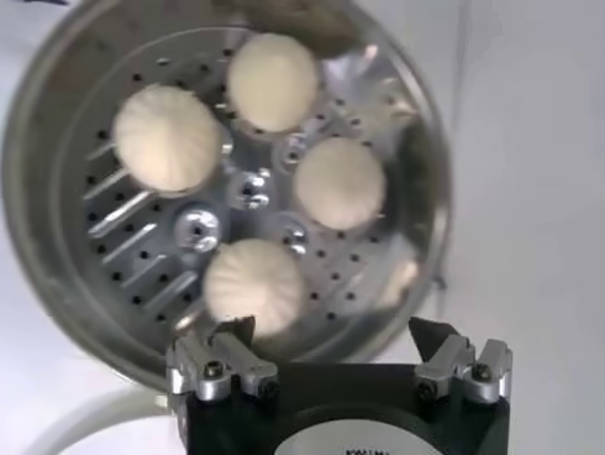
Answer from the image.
Grasp planning: width of the baozi?
7.1cm.
The baozi at (338, 182) from the steamer at (37, 221), distance?
20.6cm.
What's the camera's distance to the steamer?
24.8cm.
